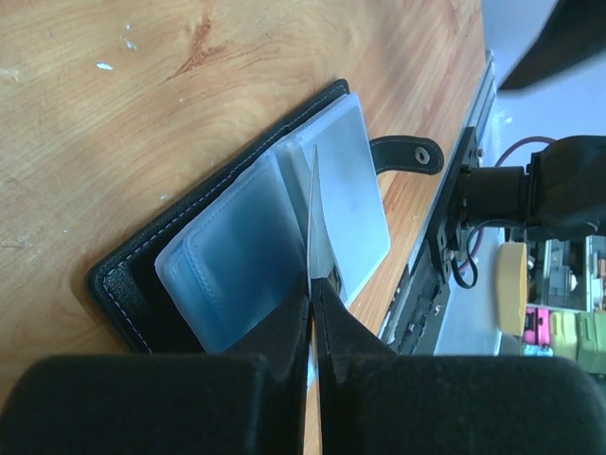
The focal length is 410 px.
### Is pixel column 206, row 342 at less than 6 cm from the camera? (Y/N)
N

### Could you work out the distance between pixel column 206, row 342 and pixel column 528, row 30?
roughly 66.4 cm

### Pixel column 328, row 52 from pixel column 74, row 112, distance?
roughly 13.5 cm

### Which of pixel column 528, row 30 and pixel column 183, row 69 is at the greater distance from the camera?
pixel column 528, row 30

### Of pixel column 328, row 52 and pixel column 322, row 319, is the latter farther from the camera? (Y/N)
N

